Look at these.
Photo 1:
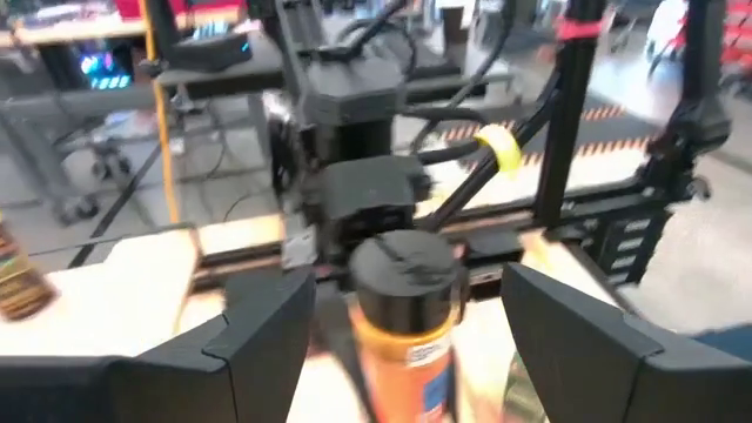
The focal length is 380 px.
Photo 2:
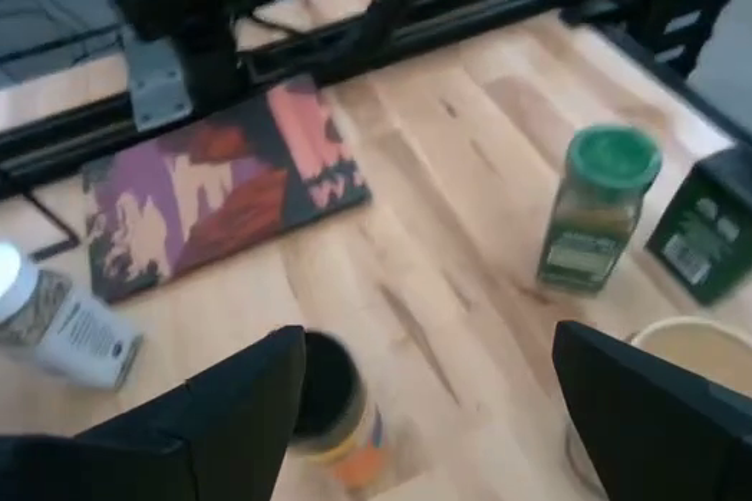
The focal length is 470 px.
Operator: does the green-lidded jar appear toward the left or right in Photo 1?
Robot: Left
